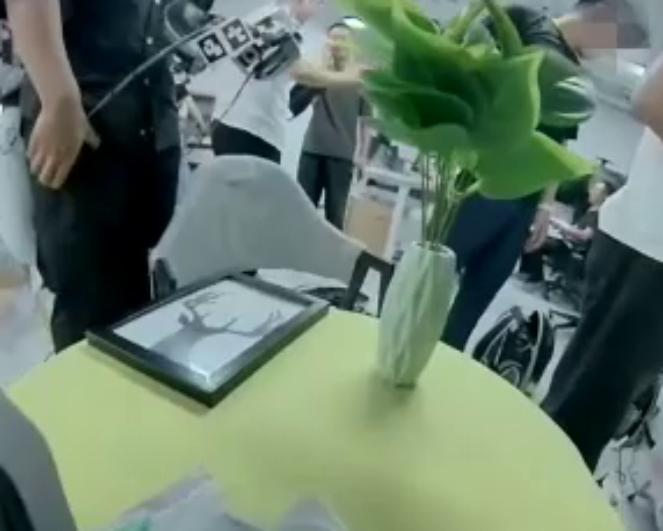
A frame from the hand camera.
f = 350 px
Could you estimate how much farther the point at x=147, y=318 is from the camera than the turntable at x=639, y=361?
turntable not found
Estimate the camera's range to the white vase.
roughly 268 millimetres
